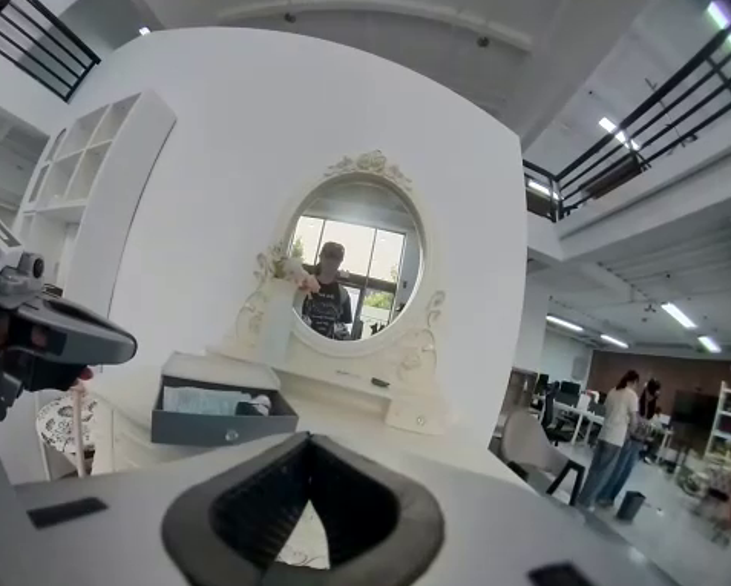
I'd like the distance from the camera to the surface at (324, 301).

From the viewpoint of this photo, the surface at (324, 301) is 745 mm away.

If you stretched a string from the surface at (388, 174) straight to the surface at (508, 476), how long would it be?

The vector from the surface at (388, 174) to the surface at (508, 476) has a length of 903 mm.

Which of these two is further from the camera: the surface at (426, 424), the surface at (491, 232)?

Checking the surface at (426, 424) against the surface at (491, 232), the farther from the camera turns out to be the surface at (491, 232).

So how far is the surface at (324, 301) from the surface at (426, 424)?

The Euclidean distance from the surface at (324, 301) to the surface at (426, 424) measures 476 mm.

Give me the range from the camera to the surface at (508, 476).

From the lens, the surface at (508, 476) is about 386 mm away.

Of the two, the surface at (388, 174) and the surface at (253, 382), which one is farther back?

Between the surface at (253, 382) and the surface at (388, 174), the one that lies farther from the camera is the surface at (388, 174).

What distance separates the surface at (319, 135) from the camera?

The distance between the lens and the surface at (319, 135) is 800 mm.

Please give distance of the surface at (319, 135) from the surface at (253, 382).

The distance separating the surface at (319, 135) and the surface at (253, 382) is roughly 878 mm.

